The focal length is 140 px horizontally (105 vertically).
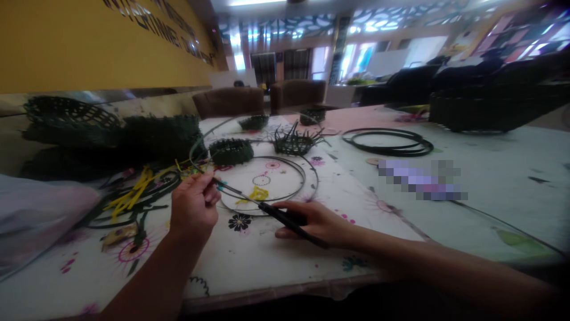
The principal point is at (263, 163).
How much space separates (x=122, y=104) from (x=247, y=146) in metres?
0.868

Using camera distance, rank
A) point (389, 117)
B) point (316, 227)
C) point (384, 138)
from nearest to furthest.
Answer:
point (316, 227) < point (384, 138) < point (389, 117)

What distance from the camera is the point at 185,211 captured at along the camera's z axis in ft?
0.614

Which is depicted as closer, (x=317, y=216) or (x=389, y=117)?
(x=317, y=216)

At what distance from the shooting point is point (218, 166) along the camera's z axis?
52.7 centimetres

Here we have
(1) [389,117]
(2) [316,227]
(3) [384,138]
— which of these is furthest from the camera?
(1) [389,117]

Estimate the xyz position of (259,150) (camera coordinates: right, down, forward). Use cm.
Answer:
(-1.6, -7.7, 61.3)

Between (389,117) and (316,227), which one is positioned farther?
(389,117)

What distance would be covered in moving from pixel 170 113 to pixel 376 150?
5.129 ft

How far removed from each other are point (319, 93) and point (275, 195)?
1785mm

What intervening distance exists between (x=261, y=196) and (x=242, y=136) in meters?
0.543

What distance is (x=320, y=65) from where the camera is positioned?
13.639 ft

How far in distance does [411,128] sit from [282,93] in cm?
126.8

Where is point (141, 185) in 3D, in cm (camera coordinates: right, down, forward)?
(-38.8, 9.4, 44.0)

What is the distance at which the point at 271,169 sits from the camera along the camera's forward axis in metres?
0.476

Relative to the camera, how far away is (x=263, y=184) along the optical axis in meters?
0.414

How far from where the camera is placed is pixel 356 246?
0.185 meters

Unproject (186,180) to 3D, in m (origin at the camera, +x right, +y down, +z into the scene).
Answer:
(-0.134, 0.040, 0.241)

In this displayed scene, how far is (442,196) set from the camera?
0.337 m

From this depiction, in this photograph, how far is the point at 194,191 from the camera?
0.203 metres

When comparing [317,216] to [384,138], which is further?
[384,138]

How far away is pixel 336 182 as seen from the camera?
389 millimetres

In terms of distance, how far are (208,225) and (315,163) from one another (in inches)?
15.76
